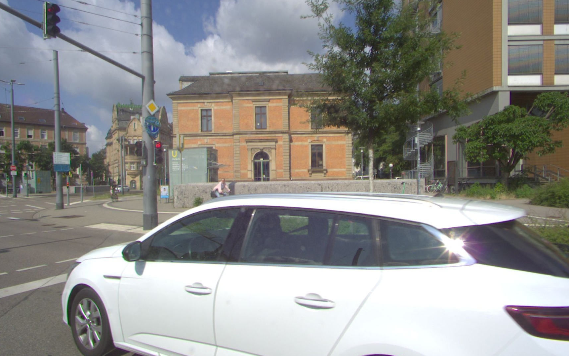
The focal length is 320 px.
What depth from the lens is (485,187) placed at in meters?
23.8

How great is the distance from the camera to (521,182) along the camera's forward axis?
23029mm

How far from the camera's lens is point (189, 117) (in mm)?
36396

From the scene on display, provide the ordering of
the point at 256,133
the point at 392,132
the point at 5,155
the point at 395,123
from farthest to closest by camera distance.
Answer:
the point at 5,155 → the point at 256,133 → the point at 392,132 → the point at 395,123

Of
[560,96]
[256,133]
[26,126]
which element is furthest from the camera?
[26,126]

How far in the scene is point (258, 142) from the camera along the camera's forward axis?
35.5m

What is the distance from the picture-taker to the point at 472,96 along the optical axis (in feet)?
20.9

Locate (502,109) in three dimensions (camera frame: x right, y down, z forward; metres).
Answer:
(16.02, -4.87, 24.45)

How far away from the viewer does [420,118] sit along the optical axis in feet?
27.5

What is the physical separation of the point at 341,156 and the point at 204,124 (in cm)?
1802

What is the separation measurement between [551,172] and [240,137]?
27119mm

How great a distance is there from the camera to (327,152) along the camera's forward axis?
36368mm

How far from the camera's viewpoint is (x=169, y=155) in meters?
27.4

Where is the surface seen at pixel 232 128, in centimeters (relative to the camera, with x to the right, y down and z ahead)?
(-584, -530, 3642)

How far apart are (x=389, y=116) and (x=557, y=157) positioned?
79.7ft

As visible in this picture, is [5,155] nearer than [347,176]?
No

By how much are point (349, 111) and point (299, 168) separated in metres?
29.0

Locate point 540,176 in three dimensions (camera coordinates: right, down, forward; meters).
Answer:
(17.08, -0.07, 22.15)

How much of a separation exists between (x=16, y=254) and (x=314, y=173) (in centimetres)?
3049

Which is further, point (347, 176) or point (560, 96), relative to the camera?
point (347, 176)

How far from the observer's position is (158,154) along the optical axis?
1179cm

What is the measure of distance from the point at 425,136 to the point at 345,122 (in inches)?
1115

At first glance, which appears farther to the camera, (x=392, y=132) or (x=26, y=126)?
(x=26, y=126)
